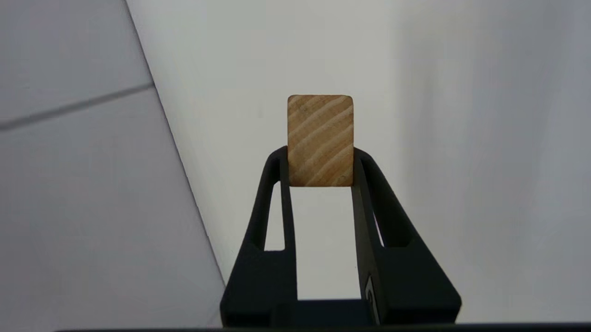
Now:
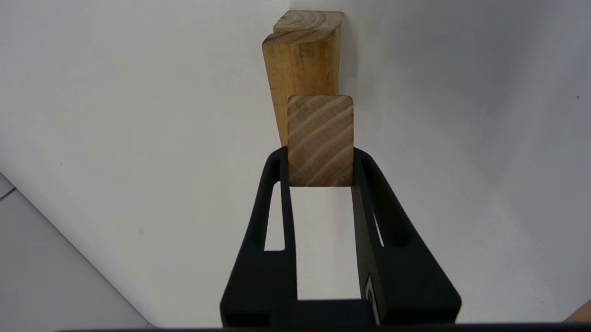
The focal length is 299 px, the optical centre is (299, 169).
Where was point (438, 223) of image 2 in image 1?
out of view
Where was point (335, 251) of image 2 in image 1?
[493, 65]
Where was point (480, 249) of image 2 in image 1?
out of view
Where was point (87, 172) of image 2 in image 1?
[230, 29]
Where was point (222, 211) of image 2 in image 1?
[362, 39]
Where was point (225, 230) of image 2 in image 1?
[360, 72]
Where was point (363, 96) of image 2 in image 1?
out of view
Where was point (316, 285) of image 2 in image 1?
[459, 145]
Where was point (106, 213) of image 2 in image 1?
[233, 90]
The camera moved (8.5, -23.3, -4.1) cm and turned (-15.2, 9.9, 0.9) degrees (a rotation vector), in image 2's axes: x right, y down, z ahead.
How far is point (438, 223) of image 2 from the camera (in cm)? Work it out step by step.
In image 1: out of view, so can't triangulate
Estimated depth ≈ 22.3 cm
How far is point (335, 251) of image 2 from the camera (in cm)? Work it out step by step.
In image 1: (493, 65)
Lens distortion: small
Without the rotation = (493, 65) rotated by (15.2, -9.9, -0.9) degrees = (444, -22)
Shift in y = -22 - 251 = -273 px
Pixels from centre = -22 - 169 = -191 px
Depth = (focal length · move down - pixels from centre · move ahead) / shift = (299 · (-23.3) - (-191) · (-4.1)) / (-273) = (-6966.7 - 783.1) / (-273) = -7749.8 / (-273) = 28.4 cm
